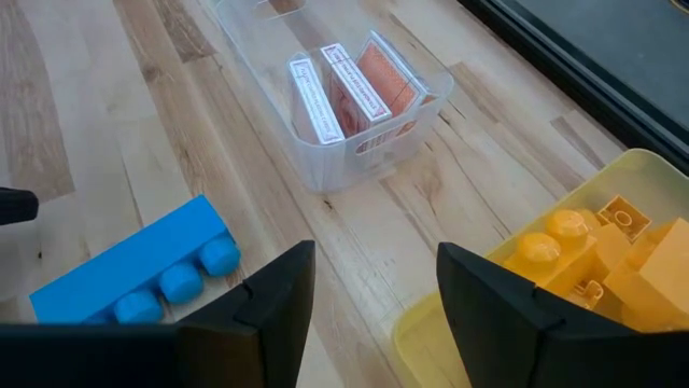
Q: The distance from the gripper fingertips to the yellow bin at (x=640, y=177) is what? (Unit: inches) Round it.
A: Close to 11 in.
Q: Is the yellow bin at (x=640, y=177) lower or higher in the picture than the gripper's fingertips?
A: The yellow bin at (x=640, y=177) is higher in the picture.
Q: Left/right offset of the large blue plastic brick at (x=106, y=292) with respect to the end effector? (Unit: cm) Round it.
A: 17 cm to the left.
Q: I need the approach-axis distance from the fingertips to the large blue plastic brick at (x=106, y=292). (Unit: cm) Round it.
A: 10 cm or so.
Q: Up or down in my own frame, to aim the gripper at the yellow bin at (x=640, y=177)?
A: The gripper should go down.
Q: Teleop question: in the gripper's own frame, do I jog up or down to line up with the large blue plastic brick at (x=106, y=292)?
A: Shift down.
